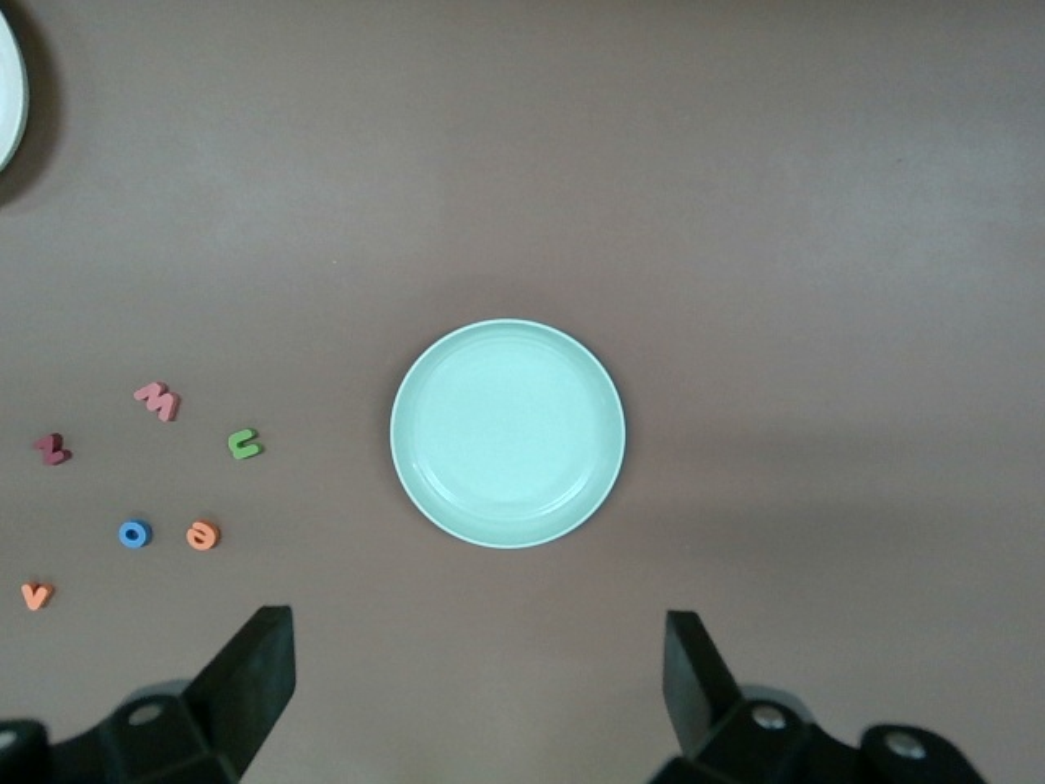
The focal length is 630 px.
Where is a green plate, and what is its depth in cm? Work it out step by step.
Pixel: (508, 432)
Endpoints: (389, 433), (626, 433)
Size in the image = 626 - 389 = 237 px
True size ≈ 20.1 cm
Distance = focal length × true size / size in the image = 630 × 20.1 / 237 = 53.4 cm
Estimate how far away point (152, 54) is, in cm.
51.2
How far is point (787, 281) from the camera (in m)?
0.539
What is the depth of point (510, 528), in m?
0.564
